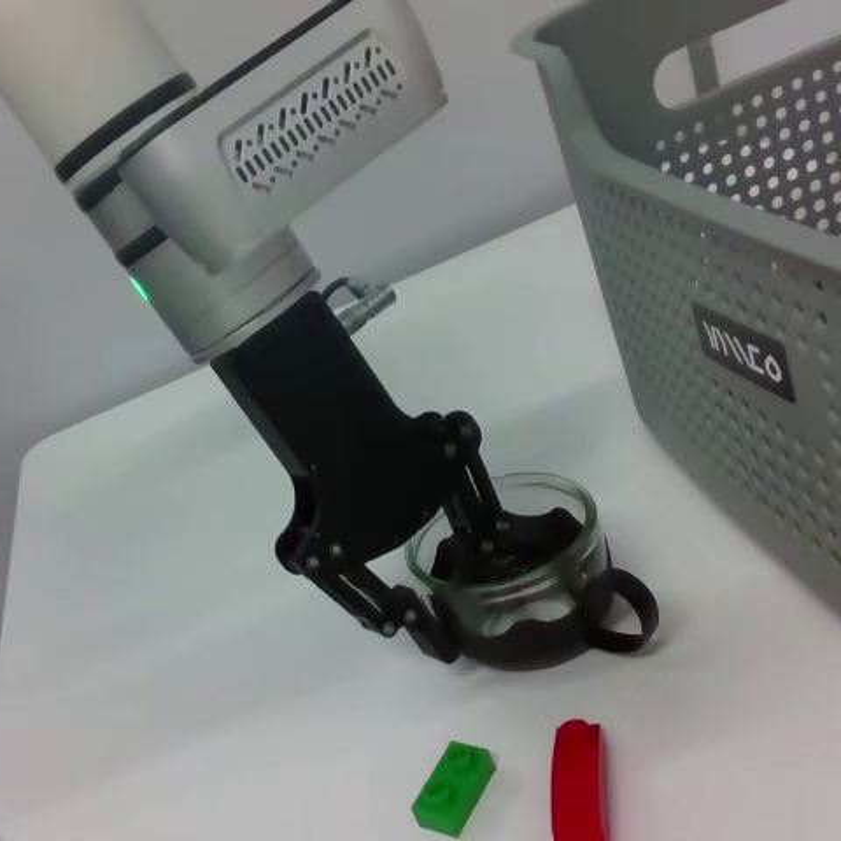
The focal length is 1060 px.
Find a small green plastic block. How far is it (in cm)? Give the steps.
Pixel: (452, 789)
Endpoints: (431, 776), (477, 802)
Apparent span = sqrt((477 - 431)**2 + (802 - 776)**2) = 53 px
Physical span ~ 1.7 cm
Distance = focal length * physical span / apparent span = 1060 * 1.7 / 53 = 34.0 cm
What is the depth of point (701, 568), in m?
0.422
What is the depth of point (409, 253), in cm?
82.0
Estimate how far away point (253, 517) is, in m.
0.590
